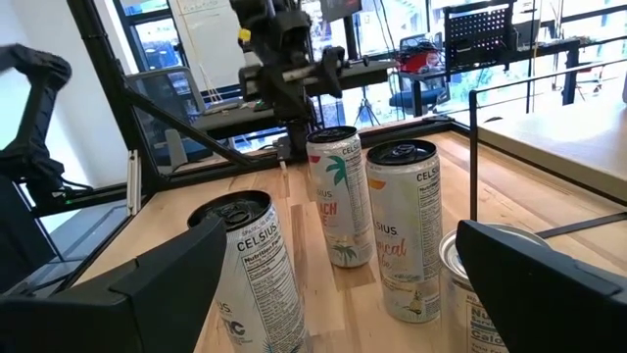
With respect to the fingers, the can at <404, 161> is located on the right.
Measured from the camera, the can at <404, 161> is 23 cm away.
